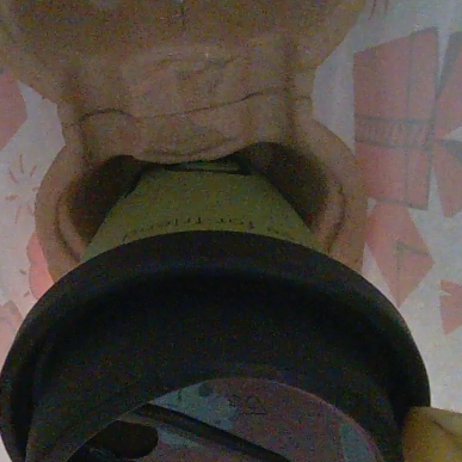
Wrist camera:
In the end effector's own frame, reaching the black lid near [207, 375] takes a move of 0 centimetres to the right, 2 centimetres up and 1 centimetre back.
